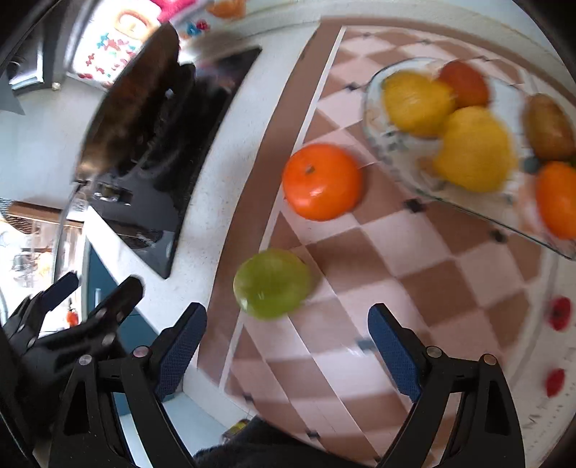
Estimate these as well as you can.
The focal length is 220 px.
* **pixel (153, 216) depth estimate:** 30 cm
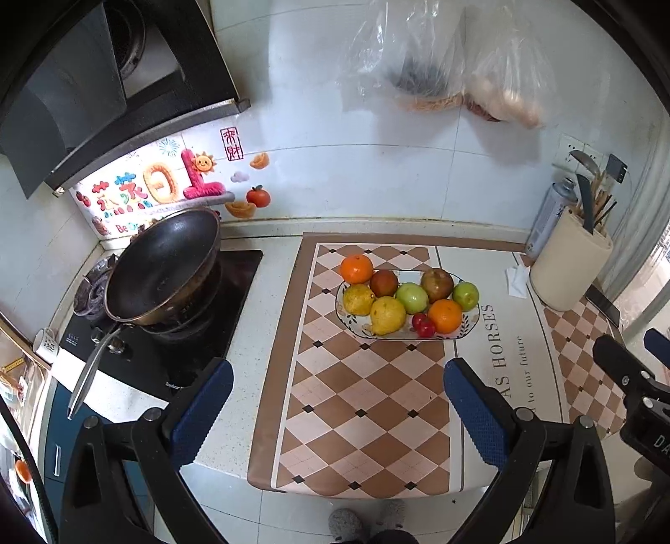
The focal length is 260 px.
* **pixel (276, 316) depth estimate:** 49 cm
